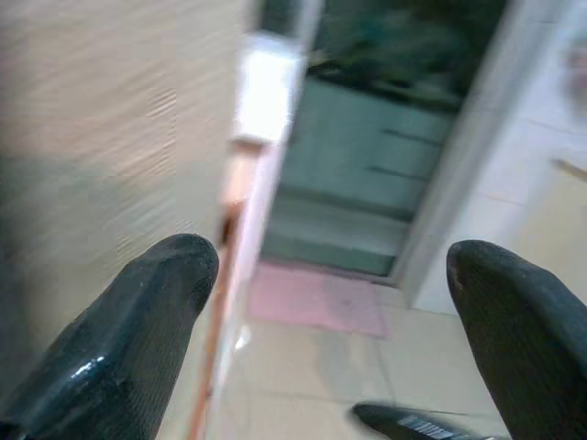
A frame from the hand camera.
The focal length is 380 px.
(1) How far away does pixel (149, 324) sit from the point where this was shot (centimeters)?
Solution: 6.5
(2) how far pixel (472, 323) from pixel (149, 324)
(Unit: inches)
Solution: 2.8
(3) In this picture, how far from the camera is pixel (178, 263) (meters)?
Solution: 0.081
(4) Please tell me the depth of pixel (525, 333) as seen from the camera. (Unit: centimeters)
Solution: 6.8
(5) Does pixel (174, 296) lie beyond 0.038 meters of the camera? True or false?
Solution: true
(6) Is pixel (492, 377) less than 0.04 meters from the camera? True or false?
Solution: false
